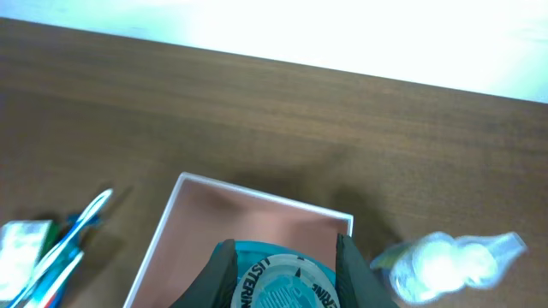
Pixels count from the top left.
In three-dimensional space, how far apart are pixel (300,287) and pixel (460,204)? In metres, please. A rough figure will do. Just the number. 0.41
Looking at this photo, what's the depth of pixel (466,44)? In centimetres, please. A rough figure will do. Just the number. 41
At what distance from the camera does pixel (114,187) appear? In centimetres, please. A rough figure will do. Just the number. 39
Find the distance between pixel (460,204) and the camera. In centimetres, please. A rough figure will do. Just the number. 39
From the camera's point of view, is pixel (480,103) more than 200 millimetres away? Yes.
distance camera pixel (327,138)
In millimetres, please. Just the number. 435
